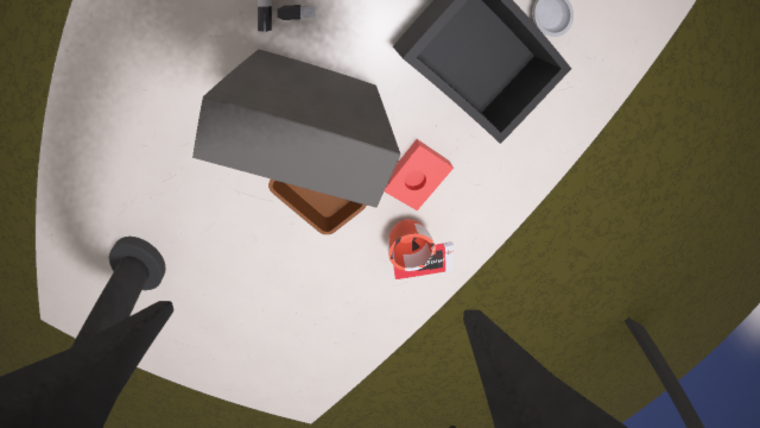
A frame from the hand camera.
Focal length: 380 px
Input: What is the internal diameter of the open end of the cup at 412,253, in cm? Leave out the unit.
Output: 4.9
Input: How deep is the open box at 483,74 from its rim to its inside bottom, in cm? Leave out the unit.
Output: 6.1
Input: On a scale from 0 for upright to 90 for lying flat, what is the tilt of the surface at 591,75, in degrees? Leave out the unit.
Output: 90
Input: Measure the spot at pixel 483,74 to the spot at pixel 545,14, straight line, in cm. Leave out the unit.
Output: 10.2
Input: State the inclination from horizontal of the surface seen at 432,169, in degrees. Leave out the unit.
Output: 0
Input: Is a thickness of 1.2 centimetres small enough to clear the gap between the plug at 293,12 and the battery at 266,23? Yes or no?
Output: no
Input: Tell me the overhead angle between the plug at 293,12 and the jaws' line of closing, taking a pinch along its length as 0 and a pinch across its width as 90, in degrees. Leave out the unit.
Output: 2
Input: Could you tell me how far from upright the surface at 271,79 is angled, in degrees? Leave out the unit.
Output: 0
